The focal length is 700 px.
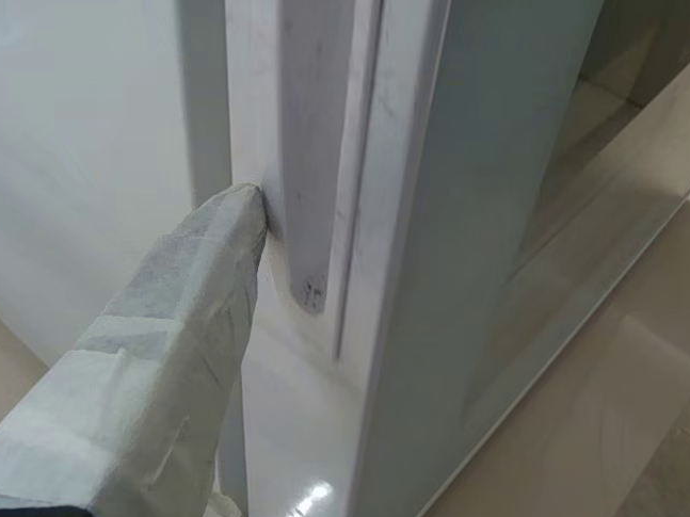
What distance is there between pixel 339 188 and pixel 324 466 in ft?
0.300

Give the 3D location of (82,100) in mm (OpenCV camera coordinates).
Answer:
(-59, -37, 172)

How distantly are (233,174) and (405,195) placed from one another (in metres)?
0.042

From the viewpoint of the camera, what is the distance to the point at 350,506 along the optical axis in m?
0.196

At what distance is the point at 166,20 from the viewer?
0.423 feet

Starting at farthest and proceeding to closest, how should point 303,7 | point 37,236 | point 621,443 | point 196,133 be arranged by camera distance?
point 621,443, point 37,236, point 196,133, point 303,7

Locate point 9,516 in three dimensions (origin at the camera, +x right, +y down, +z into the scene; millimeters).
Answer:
(-36, 28, 84)

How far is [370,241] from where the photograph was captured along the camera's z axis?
13.3cm

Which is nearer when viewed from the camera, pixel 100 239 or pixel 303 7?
pixel 303 7

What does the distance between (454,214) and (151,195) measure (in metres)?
0.073

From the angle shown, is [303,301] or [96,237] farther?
[96,237]

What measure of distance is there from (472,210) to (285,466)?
10.3 centimetres

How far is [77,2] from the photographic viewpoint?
5.90 inches

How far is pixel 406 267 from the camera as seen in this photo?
0.137 meters

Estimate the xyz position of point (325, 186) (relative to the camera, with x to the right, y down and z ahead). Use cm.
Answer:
(-0.3, -1.4, 13.2)

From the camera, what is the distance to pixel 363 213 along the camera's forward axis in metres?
0.130

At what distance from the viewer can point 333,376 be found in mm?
164

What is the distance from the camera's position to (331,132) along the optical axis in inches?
4.88

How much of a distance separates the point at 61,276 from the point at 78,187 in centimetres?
6.7

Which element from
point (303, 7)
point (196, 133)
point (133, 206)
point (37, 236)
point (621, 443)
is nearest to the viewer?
point (303, 7)

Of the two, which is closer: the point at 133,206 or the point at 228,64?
the point at 228,64

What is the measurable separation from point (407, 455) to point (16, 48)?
0.152 meters

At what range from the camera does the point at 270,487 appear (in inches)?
8.88
